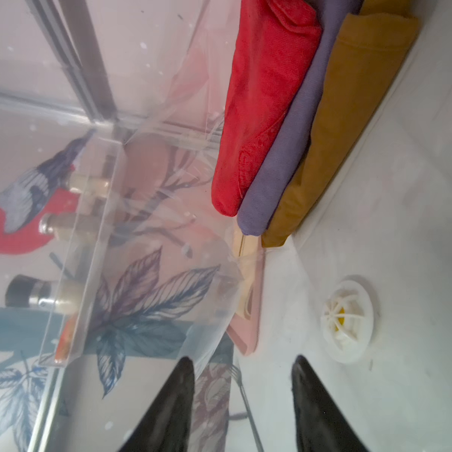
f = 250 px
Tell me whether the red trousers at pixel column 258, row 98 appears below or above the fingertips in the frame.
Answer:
above
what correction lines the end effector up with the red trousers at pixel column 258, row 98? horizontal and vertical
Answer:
right: 0.7 inches, then up: 3.1 inches
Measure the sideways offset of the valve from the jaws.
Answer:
right: 3.3 inches
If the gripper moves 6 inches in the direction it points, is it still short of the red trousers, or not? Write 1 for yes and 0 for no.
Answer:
1
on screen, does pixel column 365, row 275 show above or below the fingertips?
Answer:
above
